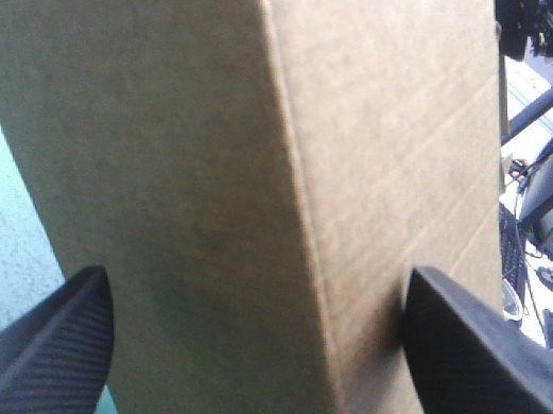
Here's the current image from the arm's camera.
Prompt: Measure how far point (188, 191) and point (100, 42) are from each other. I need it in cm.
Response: About 3.4 cm.

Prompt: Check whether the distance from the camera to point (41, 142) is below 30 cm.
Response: Yes.

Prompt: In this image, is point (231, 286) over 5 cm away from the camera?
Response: Yes.

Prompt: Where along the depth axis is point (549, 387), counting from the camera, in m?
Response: About 0.075 m.

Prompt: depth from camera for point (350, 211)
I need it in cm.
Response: About 10.1 cm.

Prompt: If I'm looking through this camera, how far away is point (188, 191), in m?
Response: About 0.104 m.

